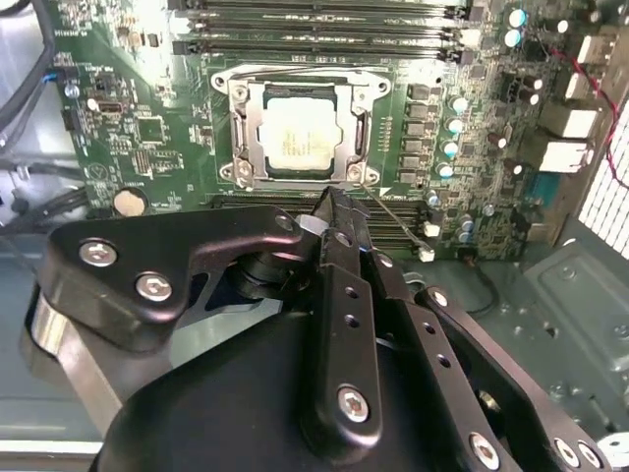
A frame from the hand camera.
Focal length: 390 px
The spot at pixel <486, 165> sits 24.8 cm from the camera.
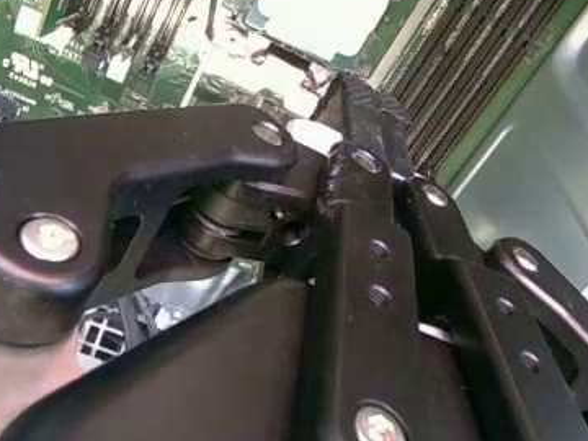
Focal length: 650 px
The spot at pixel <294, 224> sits 11.5 cm from the camera.
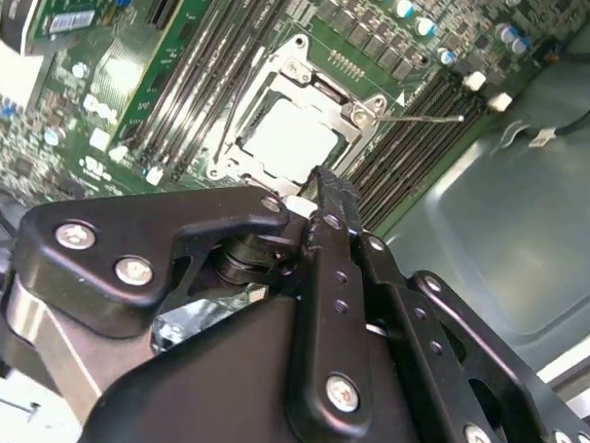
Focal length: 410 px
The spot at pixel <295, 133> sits 23.7 cm from the camera.
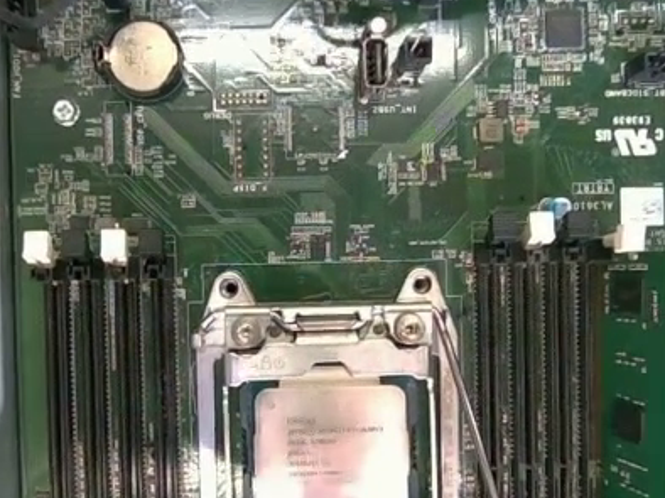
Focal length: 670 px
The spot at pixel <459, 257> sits 19.9 cm from the camera.
